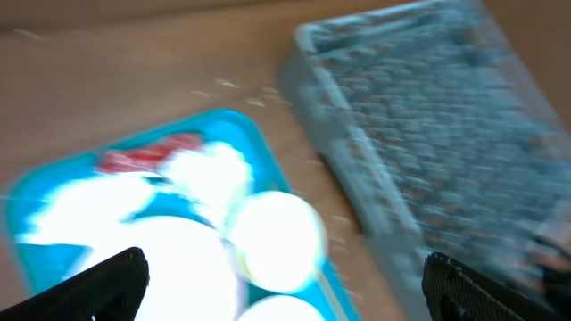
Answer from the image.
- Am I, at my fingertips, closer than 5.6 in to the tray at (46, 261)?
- no
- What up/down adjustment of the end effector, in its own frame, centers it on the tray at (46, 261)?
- down by 6.2 in
